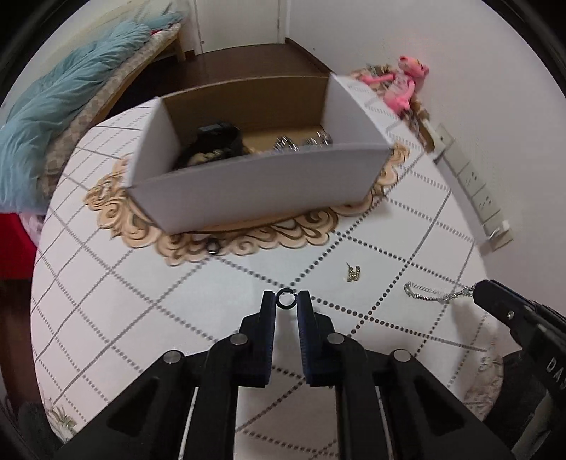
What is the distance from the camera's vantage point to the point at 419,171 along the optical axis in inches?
8.37

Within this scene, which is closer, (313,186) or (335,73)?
(313,186)

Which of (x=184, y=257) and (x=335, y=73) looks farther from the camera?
(x=335, y=73)

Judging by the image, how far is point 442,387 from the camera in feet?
0.143

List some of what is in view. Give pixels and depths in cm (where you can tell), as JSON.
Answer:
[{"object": "silver chain", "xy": [435, 292]}, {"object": "tan scrolled mat", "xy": [247, 241], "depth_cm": 16.9}, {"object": "open white cardboard box", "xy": [255, 184], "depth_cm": 13.4}, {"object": "small dark ring", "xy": [284, 299]}, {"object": "white gridded tablecloth", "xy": [219, 293], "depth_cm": 15.1}, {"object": "small gold charm", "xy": [353, 273], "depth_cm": 16.1}]

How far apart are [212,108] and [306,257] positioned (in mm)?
172

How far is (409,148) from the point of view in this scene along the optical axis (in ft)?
0.751

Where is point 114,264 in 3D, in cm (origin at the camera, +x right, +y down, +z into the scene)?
(-15.7, 2.3, 15.4)

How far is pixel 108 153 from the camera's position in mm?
216

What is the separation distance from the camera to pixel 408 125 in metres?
0.622

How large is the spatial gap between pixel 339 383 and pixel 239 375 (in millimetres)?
34

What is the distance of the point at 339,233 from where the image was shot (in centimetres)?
17.5

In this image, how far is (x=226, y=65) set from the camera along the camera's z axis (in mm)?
1252

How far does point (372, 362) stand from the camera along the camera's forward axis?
67 millimetres

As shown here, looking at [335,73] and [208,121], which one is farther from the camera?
[335,73]

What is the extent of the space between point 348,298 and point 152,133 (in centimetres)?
20.4

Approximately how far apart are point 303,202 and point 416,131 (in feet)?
2.396

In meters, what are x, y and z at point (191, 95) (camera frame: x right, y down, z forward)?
(-0.089, -0.139, 0.161)
